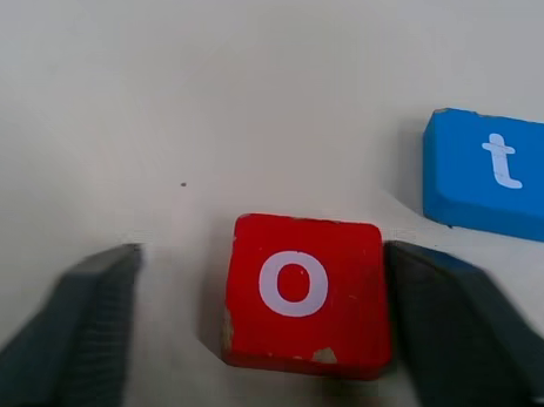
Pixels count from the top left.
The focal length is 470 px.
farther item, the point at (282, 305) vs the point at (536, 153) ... The point at (536, 153)
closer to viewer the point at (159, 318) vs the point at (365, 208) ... The point at (159, 318)
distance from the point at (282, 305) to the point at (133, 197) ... 4.7 cm
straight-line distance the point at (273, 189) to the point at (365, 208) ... 2.3 cm
